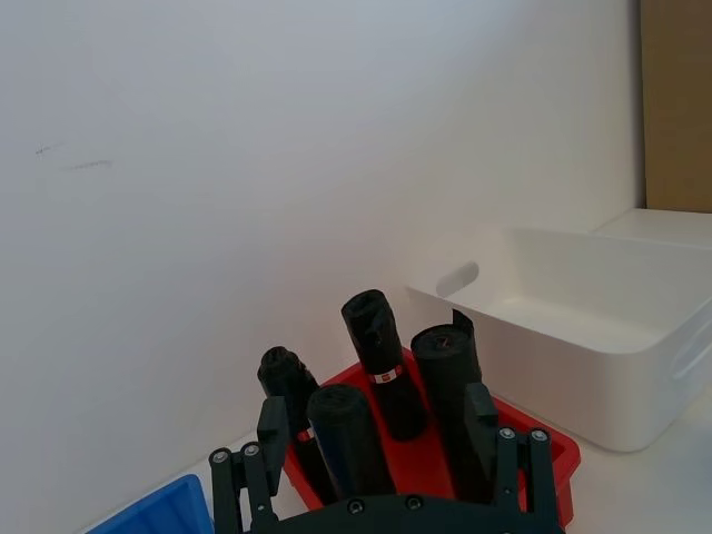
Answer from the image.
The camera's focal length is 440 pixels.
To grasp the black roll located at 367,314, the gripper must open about 37 mm.
